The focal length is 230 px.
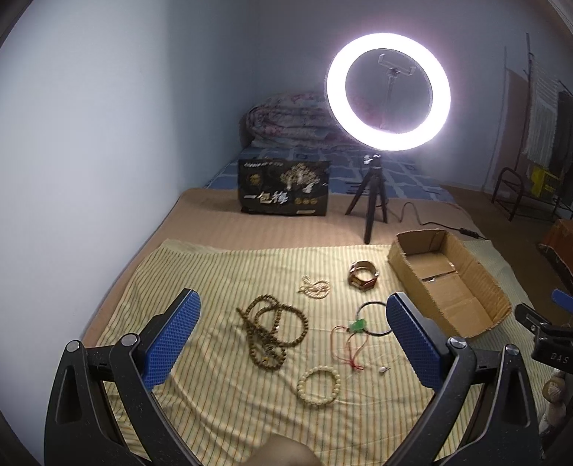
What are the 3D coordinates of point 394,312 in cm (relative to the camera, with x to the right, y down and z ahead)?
(5.1, 3.8, 9.5)

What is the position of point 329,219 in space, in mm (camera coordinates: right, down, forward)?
(111, -34, 583)

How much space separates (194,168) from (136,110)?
34.6cm

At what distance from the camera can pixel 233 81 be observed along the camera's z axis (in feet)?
3.069

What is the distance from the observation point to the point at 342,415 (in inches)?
8.36

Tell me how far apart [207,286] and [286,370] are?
20.5cm

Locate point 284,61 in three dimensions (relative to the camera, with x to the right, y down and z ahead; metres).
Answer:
(-0.017, -1.115, 1.191)

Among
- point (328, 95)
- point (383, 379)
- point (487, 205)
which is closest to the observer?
point (383, 379)

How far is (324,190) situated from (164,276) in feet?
1.357

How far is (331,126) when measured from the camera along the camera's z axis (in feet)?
3.628

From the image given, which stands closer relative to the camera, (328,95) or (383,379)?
(383,379)

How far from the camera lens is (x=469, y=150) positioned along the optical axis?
1.415 m

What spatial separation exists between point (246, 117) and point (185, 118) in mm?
668

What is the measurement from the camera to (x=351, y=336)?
31.1cm

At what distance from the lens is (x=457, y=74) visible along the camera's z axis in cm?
106.6

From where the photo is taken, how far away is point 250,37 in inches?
40.10

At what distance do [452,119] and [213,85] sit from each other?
5.730 ft

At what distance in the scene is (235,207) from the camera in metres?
0.620

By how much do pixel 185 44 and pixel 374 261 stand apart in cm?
82.1

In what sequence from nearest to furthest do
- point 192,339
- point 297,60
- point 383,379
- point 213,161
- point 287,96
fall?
1. point 383,379
2. point 192,339
3. point 213,161
4. point 287,96
5. point 297,60

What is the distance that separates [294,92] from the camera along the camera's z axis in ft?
3.569

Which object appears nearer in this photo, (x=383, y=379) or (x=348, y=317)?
(x=383, y=379)

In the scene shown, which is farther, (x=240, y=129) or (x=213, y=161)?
(x=240, y=129)
